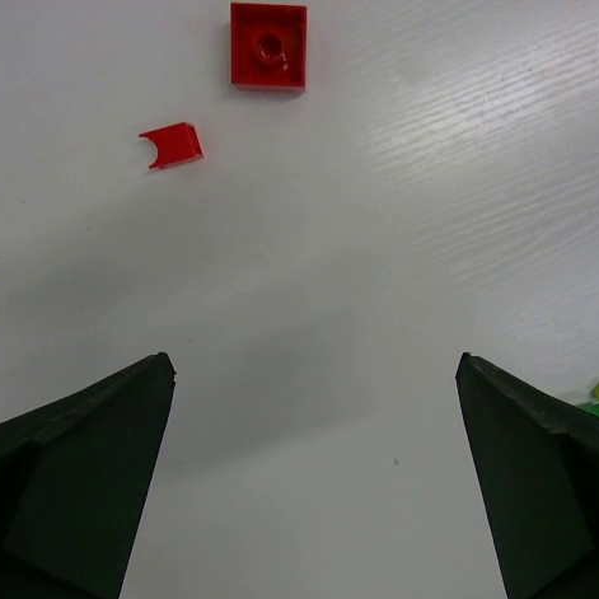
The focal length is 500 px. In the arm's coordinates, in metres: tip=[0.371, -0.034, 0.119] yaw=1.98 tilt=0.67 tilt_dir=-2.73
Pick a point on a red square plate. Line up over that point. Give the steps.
Red square plate: at (266, 45)
Spot straight below the gripper: (321, 299)
Gap right in the picture: about -0.023 m
Gap up in the picture: about 0.116 m
Picture right, in the arm's axes = (cos(yaw), sin(yaw)) = (cos(1.98), sin(1.98)) = (-0.398, 0.917)
Picture up, in the arm's axes = (-sin(yaw), cos(yaw)) = (-0.917, -0.398)
Move = gap right * picture right + gap up * picture up = -0.023 * (-0.398, 0.917) + 0.116 * (-0.917, -0.398) = (-0.097, -0.067) m
New position = tip + move = (0.371, -0.034) + (-0.097, -0.067) = (0.274, -0.101) m
Distance to move = sqrt((-0.097)^2 + (-0.067)^2) = 0.118 m
Lined up already (within 0.02 m)? 0.118 >= 0.02, so no
